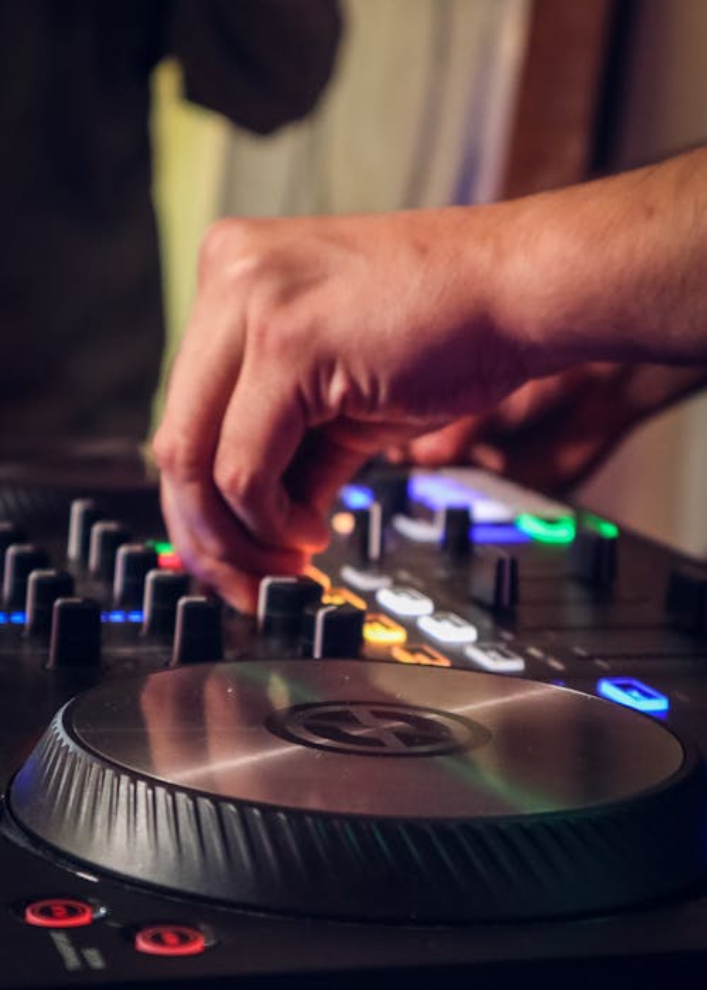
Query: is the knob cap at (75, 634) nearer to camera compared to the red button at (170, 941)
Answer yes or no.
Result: No.
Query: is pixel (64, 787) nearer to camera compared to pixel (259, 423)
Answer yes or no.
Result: Yes.
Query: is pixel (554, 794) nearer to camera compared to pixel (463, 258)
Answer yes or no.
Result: Yes.
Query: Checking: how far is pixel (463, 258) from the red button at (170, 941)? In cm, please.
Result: 29.4 centimeters.
